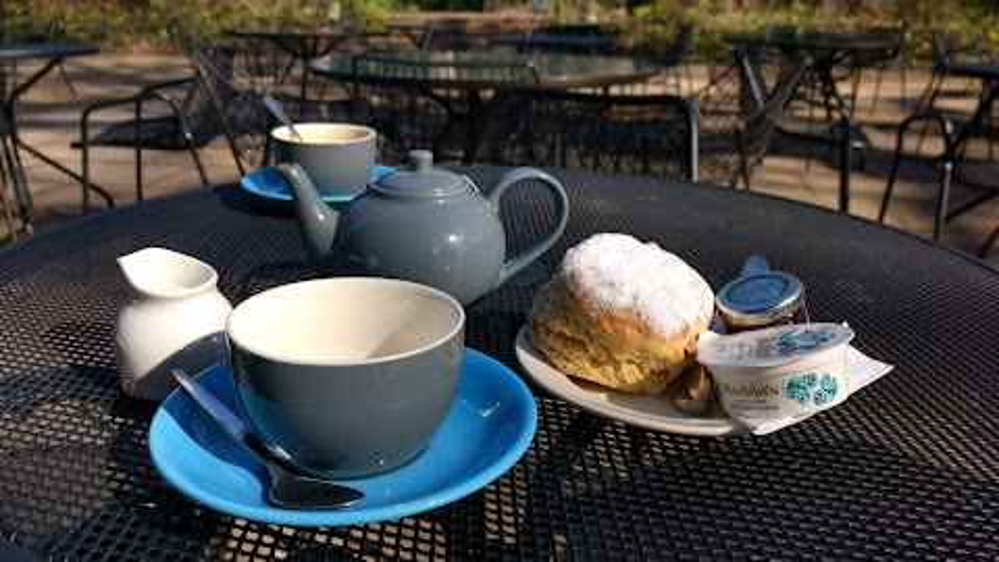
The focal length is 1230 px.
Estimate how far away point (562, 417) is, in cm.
60.8
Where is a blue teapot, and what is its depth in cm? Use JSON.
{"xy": [421, 227], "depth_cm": 67.6}
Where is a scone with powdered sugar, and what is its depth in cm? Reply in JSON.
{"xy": [621, 315], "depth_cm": 61.1}
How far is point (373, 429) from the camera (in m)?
0.522
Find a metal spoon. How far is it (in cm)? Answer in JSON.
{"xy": [279, 477], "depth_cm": 52.9}
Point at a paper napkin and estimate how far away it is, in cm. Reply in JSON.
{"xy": [856, 384], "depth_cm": 60.8}
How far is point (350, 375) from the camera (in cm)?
51.0
